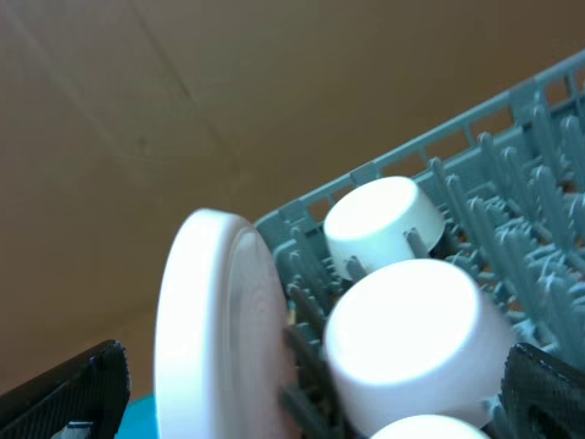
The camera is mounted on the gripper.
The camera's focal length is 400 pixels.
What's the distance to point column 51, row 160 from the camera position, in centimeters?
61.1 cm
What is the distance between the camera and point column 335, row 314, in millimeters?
260 mm
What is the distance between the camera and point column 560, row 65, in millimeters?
385 mm
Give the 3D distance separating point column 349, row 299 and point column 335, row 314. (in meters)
0.013 m
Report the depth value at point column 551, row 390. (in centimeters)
7.4 cm
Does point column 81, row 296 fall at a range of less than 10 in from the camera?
No
